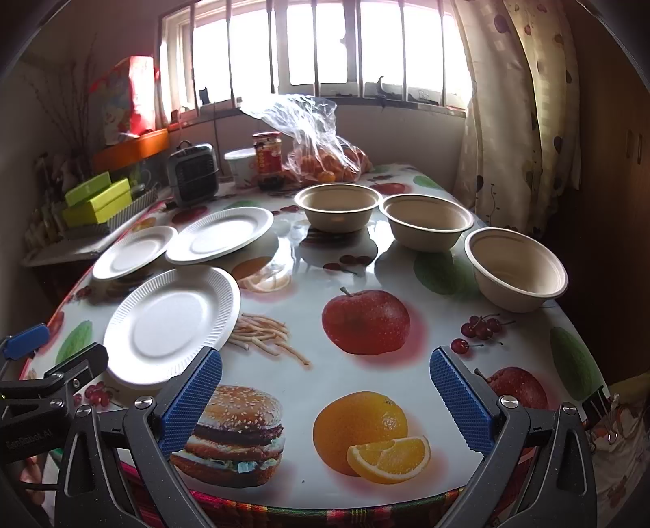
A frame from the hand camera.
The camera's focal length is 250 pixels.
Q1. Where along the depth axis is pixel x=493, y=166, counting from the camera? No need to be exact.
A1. 48 centimeters

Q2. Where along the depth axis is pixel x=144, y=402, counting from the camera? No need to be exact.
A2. 6 centimeters

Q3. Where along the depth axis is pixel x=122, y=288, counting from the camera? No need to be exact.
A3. 28 centimeters

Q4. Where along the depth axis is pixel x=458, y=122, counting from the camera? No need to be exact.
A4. 64 centimeters

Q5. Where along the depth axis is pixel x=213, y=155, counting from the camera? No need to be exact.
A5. 49 centimeters

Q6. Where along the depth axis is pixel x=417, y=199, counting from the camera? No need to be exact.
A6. 36 centimeters

